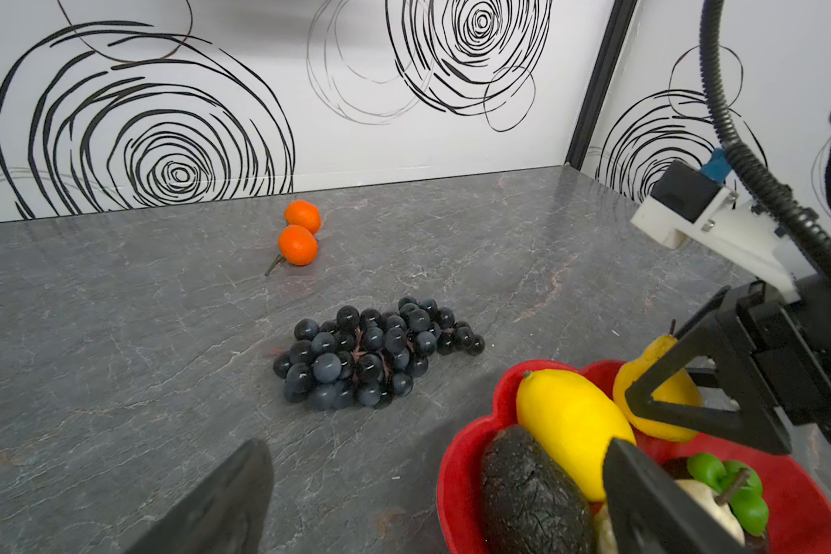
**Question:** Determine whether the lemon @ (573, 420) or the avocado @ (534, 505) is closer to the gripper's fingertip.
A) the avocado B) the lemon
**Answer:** A

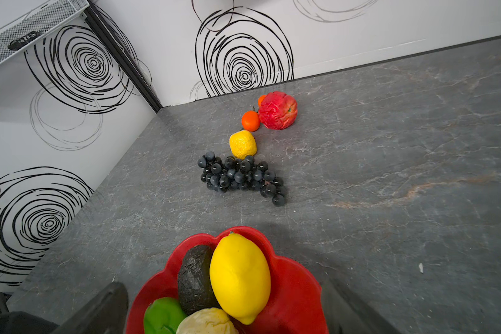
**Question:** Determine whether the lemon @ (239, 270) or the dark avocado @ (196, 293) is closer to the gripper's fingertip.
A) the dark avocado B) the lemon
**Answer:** B

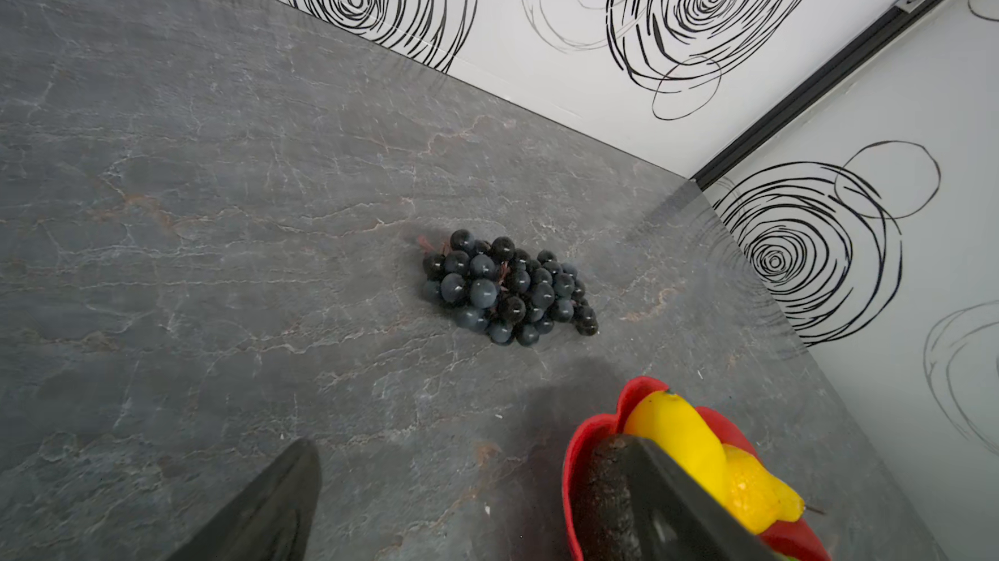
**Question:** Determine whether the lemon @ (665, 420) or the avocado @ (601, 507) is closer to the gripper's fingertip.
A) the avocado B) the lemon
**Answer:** A

